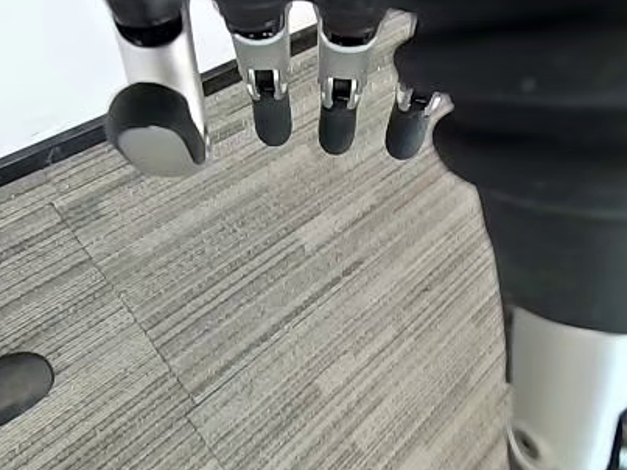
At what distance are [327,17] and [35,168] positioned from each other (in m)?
0.553

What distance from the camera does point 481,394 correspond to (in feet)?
2.762

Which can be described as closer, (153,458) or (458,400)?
(153,458)

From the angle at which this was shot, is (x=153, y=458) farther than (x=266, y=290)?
No

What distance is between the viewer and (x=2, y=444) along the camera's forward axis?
1.668 ft

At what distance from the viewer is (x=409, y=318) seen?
79.8 cm

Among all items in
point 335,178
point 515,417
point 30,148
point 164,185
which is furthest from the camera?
point 335,178

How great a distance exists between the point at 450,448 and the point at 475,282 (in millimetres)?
289

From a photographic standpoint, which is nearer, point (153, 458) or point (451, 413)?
point (153, 458)

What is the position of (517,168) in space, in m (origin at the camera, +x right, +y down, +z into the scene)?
(0.023, -0.007, 0.055)

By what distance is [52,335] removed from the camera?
1.808 ft

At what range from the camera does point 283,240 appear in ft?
2.346

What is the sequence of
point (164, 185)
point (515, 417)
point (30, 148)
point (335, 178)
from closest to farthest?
point (515, 417)
point (30, 148)
point (164, 185)
point (335, 178)

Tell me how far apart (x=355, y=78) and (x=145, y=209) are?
1.687 feet

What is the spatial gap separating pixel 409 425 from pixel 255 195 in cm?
42.7

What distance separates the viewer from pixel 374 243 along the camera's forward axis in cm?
79.3

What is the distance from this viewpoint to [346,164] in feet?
2.618

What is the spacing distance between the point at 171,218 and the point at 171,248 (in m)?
0.040

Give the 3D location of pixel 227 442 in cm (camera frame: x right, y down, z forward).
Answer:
(-10.9, 26.6, 61.5)

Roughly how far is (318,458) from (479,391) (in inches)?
13.14

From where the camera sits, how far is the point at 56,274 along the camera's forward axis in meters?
0.566

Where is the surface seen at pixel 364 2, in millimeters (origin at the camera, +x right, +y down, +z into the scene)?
(7, -32, 70)

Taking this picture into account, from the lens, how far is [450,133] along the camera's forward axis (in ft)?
0.208
